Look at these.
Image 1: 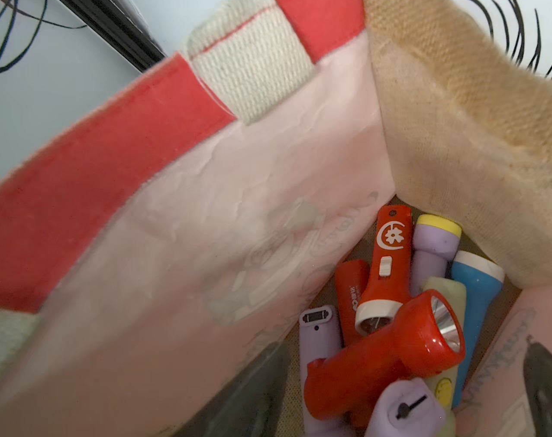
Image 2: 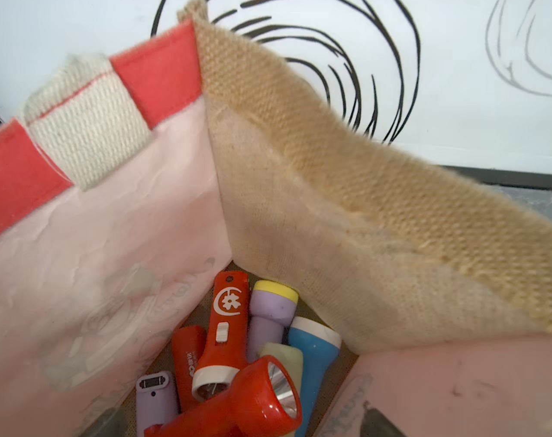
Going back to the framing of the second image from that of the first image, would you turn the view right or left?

right

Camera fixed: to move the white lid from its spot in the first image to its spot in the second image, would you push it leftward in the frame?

yes

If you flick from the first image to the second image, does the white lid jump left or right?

left

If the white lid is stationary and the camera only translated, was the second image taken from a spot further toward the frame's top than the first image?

yes

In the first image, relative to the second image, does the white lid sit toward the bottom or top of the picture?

top

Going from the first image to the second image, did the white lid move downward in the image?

yes

